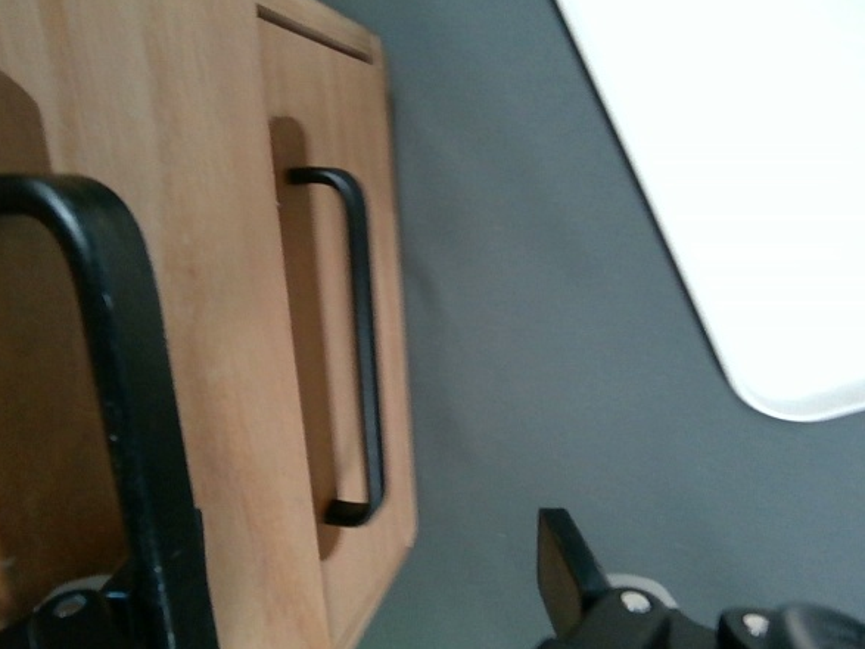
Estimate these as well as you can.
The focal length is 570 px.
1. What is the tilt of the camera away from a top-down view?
about 22 degrees
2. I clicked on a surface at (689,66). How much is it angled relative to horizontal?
about 1 degree
